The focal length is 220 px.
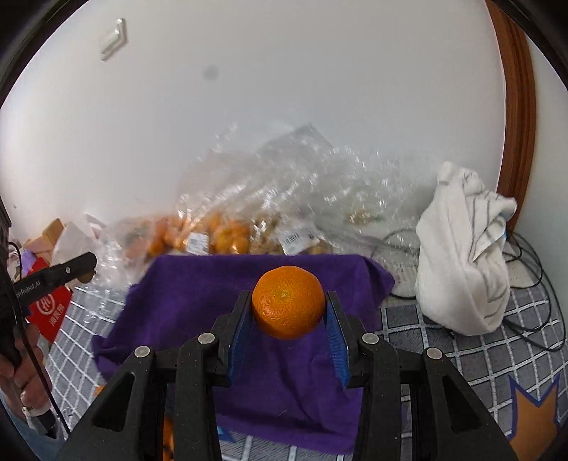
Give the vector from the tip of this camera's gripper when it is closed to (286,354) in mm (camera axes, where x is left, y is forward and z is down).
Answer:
(3, 78, 81)

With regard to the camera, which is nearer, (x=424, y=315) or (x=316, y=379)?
(x=316, y=379)

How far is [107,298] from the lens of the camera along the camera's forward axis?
306mm

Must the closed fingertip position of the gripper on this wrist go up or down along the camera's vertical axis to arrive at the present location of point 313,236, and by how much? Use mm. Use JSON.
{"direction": "up", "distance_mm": 44}

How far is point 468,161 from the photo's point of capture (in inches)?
11.78

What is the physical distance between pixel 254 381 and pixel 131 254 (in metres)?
0.33

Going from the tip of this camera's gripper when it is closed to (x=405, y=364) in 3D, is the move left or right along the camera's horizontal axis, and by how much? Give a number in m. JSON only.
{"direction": "right", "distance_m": 0.042}

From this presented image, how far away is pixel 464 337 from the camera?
169mm

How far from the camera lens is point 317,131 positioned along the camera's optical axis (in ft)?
1.07

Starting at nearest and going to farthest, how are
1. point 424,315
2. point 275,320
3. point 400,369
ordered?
point 400,369, point 275,320, point 424,315

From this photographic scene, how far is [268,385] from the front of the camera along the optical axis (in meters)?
0.18

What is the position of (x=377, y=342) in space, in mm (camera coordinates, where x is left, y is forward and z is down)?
(-34, 73, 39)

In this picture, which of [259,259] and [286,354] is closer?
[286,354]

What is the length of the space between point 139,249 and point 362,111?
474 mm

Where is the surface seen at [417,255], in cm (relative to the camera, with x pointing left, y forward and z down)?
(-18.7, 27.7, 1.9)

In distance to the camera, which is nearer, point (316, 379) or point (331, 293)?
point (331, 293)

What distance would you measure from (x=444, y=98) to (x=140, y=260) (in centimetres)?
62.6

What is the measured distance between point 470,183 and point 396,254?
6.39 inches

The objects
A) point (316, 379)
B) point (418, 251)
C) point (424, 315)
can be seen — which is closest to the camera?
point (316, 379)

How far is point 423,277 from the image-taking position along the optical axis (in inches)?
8.35

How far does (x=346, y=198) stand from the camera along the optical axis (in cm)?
32.2

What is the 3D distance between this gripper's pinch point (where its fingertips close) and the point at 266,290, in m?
0.03

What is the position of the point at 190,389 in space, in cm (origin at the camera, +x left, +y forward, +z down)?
(2.9, 4.9, 4.4)

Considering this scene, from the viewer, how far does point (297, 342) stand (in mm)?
216

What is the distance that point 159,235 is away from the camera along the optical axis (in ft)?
1.30

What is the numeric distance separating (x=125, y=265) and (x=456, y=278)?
50.4 centimetres

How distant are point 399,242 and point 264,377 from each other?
0.836 feet
